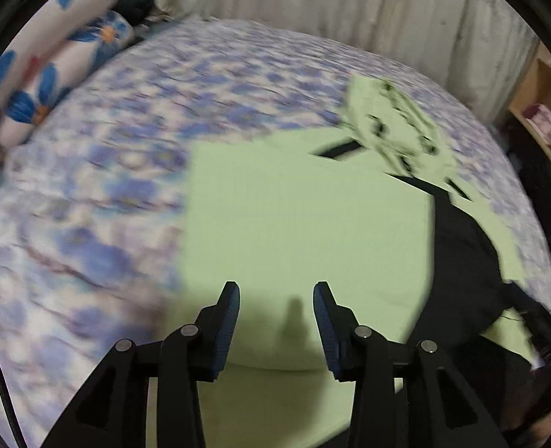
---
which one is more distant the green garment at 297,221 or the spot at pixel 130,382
The green garment at 297,221 is further.
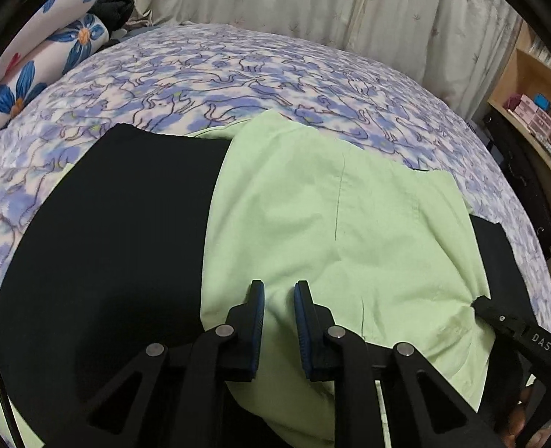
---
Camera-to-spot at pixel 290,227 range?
Roughly 0.133m.
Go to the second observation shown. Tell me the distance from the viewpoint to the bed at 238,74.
Around 0.349m.
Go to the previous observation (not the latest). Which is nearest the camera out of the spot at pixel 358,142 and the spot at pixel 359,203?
The spot at pixel 359,203 is nearer the lens.
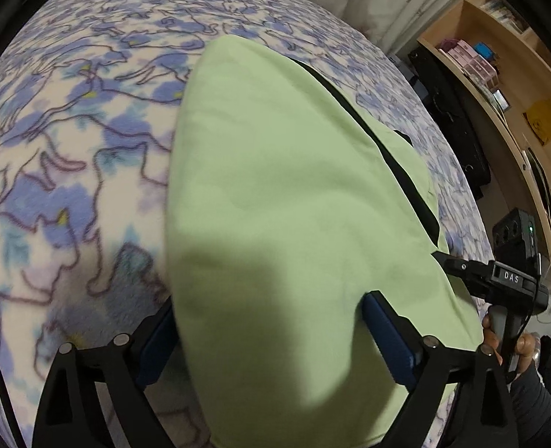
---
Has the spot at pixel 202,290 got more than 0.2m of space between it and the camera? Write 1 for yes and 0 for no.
0
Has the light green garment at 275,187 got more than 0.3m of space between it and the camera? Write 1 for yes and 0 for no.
0
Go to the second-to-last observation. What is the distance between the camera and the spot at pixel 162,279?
The spot at pixel 162,279 sits about 0.109m away.
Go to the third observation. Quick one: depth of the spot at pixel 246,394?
Depth: 0.071m.
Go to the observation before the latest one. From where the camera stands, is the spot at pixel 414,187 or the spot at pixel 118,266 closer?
Should be the spot at pixel 118,266.
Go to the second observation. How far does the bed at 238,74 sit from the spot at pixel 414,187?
Close to 0.351m.
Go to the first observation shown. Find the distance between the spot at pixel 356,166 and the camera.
The camera is 0.253m from the spot at pixel 356,166.
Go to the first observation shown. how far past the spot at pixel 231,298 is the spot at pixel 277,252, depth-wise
0.074m.
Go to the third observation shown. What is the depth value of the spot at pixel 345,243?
It's 0.116m away.
